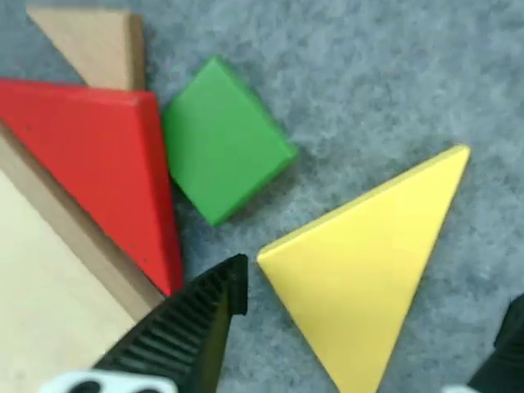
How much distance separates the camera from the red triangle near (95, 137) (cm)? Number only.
10.6
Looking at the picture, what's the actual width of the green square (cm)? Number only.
3.5
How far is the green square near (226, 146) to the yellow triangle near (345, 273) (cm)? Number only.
5.1
